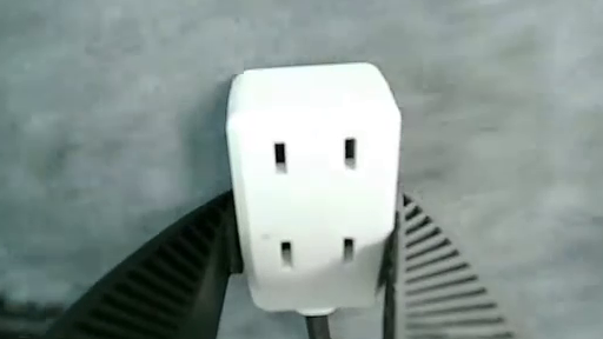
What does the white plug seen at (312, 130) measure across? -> Something like 1 inch.
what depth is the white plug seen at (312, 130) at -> Roughly 4 inches from the viewpoint.
